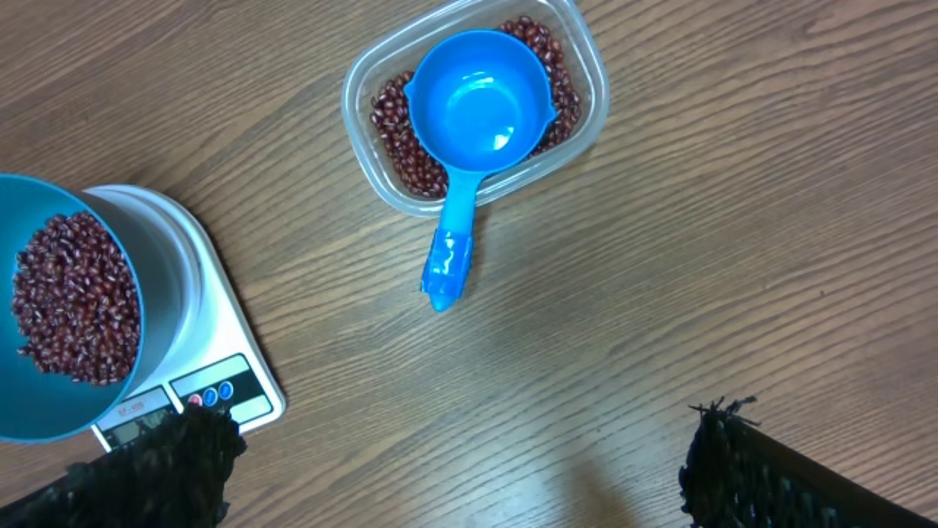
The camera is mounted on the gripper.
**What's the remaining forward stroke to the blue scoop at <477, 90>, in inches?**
Roughly 10.8 inches ahead of the tips.

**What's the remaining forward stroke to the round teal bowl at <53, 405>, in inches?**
Roughly 7.1 inches ahead of the tips.

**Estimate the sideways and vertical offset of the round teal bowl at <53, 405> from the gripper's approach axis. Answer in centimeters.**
Go 28.6 centimeters to the left and 15.4 centimeters down.

